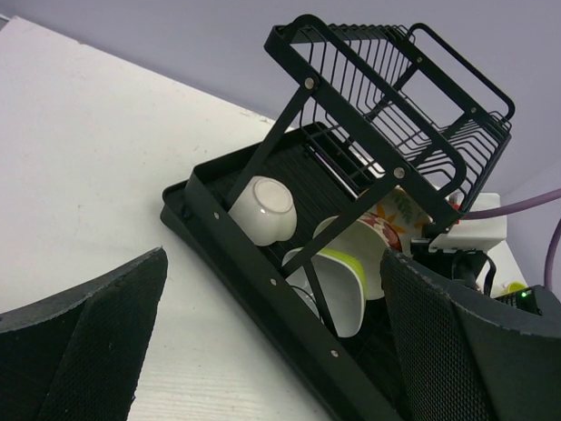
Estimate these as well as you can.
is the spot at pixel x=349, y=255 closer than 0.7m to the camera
Yep
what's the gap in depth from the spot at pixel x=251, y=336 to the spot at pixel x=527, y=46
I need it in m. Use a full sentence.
The spot at pixel x=527, y=46 sits deeper in the scene than the spot at pixel x=251, y=336, by 0.219m.
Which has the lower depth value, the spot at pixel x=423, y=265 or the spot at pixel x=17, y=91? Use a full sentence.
For the spot at pixel x=423, y=265 versus the spot at pixel x=17, y=91, closer to the camera is the spot at pixel x=423, y=265.
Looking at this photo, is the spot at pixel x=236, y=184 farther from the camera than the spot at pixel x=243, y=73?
Nope
